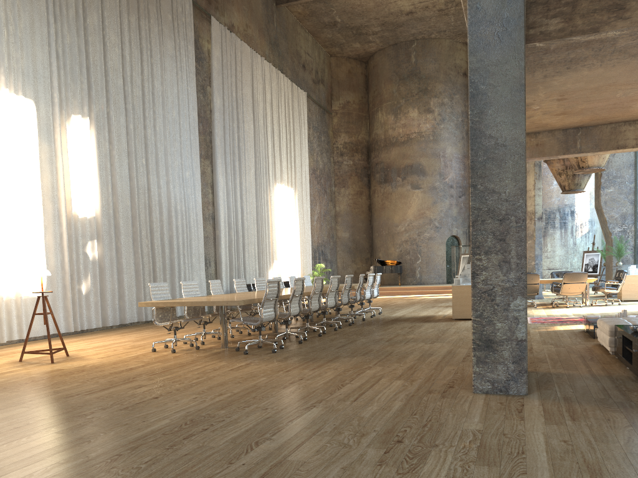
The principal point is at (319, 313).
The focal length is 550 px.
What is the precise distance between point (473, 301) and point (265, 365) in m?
2.84

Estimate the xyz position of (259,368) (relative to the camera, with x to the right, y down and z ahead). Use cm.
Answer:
(-70, 65, 640)

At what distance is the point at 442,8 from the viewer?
2211 centimetres

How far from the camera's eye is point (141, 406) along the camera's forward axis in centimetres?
467

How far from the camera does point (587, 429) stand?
3604mm

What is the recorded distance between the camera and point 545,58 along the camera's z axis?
7.36 metres

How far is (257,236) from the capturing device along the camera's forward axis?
18.8m

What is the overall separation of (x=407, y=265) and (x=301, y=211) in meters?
6.32

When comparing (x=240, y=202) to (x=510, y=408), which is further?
(x=240, y=202)

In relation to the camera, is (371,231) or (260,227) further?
(371,231)

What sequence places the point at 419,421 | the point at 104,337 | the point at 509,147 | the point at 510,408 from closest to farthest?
1. the point at 419,421
2. the point at 510,408
3. the point at 509,147
4. the point at 104,337

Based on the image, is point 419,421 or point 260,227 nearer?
point 419,421

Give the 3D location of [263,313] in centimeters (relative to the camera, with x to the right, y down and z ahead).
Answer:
(-76, 1, 750)

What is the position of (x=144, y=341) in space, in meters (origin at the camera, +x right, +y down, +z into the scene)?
(-3.03, 0.50, 9.53)

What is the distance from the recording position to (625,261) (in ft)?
54.9

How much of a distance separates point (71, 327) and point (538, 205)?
13.8 metres

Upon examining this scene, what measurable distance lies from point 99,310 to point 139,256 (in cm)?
178

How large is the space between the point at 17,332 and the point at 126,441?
729 cm

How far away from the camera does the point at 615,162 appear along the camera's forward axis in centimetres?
1660

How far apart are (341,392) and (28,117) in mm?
8589

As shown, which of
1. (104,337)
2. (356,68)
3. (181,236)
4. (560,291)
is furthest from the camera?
(356,68)

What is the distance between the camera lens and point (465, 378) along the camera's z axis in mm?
5405

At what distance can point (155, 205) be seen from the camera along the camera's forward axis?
1343 cm
